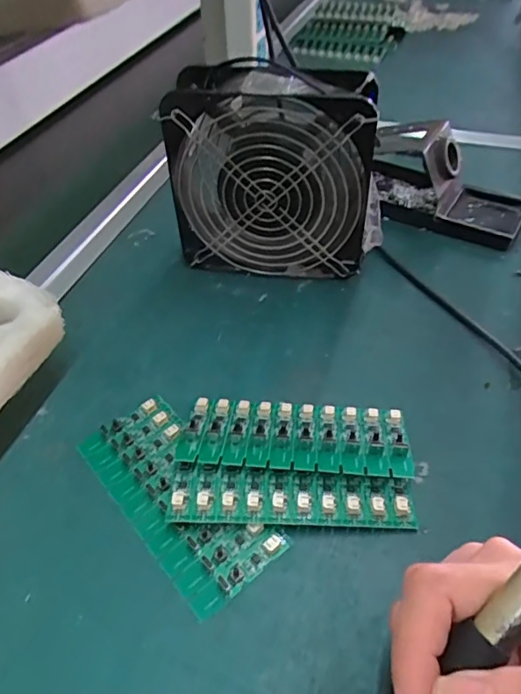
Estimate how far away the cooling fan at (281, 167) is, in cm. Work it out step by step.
Opposite edges: (268, 60), (268, 275)
Physical size ≈ 17.1 cm
Size in pixels = 275 - 60 = 215 px
Focal length ≈ 530 px
Distance from the camera = focal length · physical size / size in pixels = 530 · 17.1 / 215 = 42.2 cm
